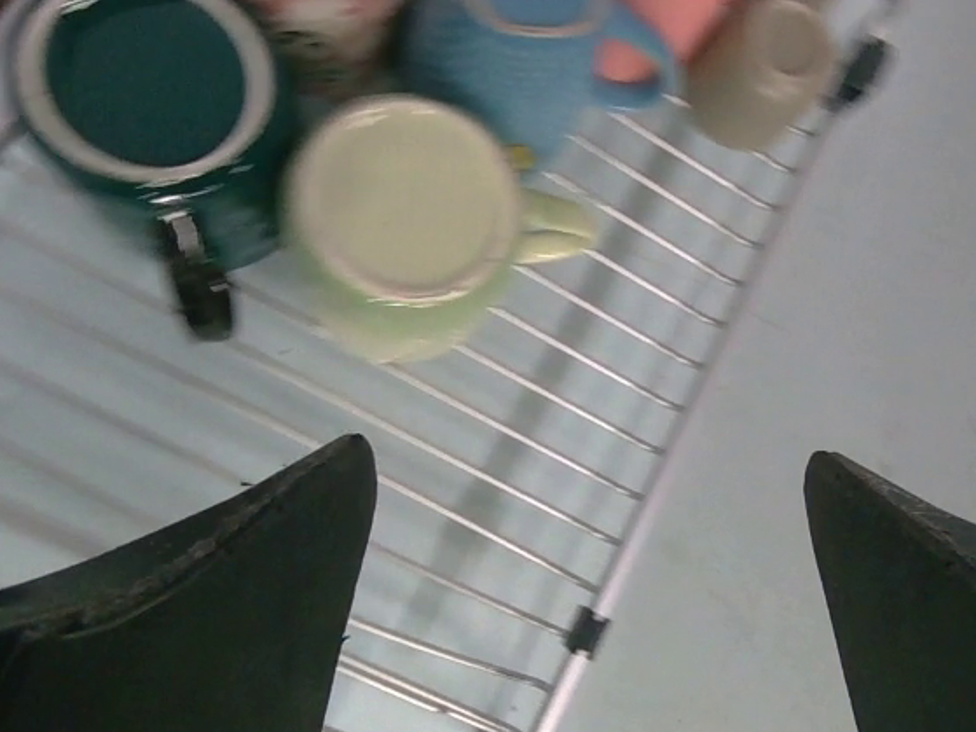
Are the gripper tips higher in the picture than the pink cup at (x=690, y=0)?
No
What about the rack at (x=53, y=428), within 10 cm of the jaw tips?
No
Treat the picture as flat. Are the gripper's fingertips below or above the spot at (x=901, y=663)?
Above
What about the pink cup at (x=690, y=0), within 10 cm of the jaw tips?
No
